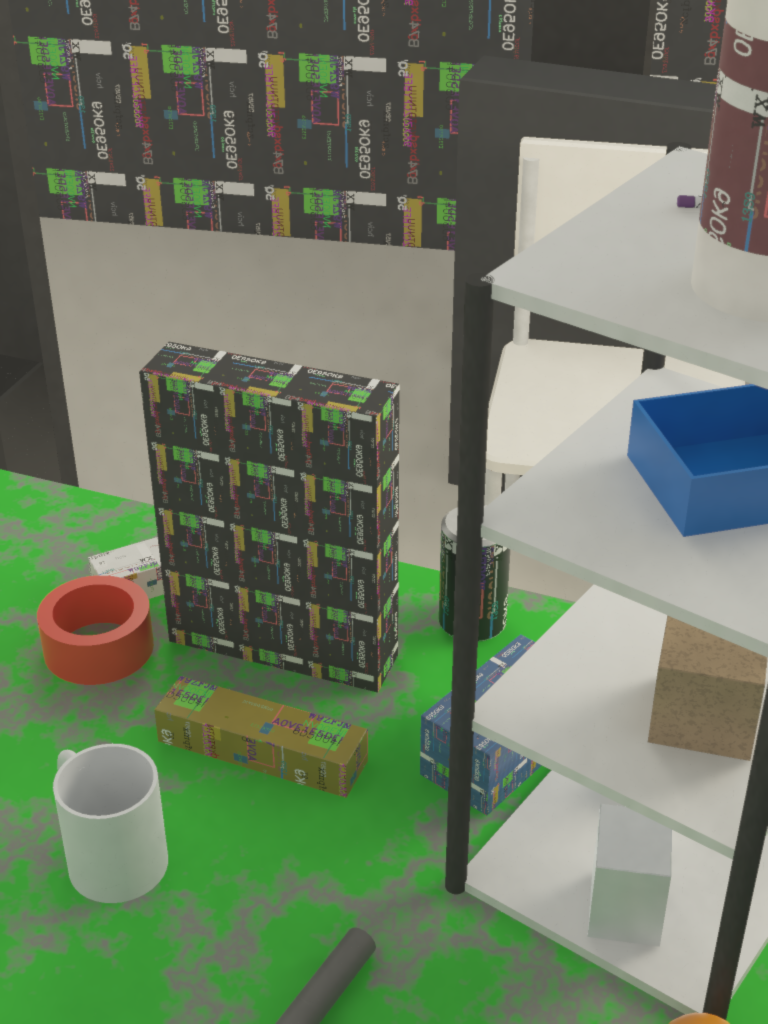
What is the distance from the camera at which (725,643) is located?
40.98 inches

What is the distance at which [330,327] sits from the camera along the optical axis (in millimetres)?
3779

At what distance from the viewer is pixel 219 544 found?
52.86 inches

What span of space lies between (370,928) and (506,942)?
10.6cm

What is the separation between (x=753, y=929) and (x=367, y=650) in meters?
0.412

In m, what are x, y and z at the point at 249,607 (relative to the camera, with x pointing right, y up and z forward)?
(-0.124, -0.088, 1.374)

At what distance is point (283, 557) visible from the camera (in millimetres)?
1325

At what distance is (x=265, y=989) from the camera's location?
111.4cm

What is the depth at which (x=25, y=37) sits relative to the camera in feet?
13.165

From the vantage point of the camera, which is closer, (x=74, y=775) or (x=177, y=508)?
(x=74, y=775)

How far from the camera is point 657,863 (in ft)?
3.597

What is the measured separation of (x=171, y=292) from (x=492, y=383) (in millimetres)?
1241

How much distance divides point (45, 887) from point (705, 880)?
1.725 ft

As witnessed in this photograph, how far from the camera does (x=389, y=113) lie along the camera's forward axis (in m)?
3.944

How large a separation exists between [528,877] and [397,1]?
3028 millimetres

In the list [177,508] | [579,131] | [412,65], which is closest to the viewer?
[177,508]

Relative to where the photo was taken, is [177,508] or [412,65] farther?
[412,65]

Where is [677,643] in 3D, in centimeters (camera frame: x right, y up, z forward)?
(20.5, -9.2, 104.1)

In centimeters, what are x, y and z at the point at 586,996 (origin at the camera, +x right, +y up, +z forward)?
(15.0, -36.0, 110.9)

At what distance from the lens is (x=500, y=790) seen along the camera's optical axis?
1.255 meters

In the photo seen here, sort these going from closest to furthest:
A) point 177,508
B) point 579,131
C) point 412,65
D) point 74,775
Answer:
point 74,775 < point 177,508 < point 579,131 < point 412,65

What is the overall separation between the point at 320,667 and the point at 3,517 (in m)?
0.436
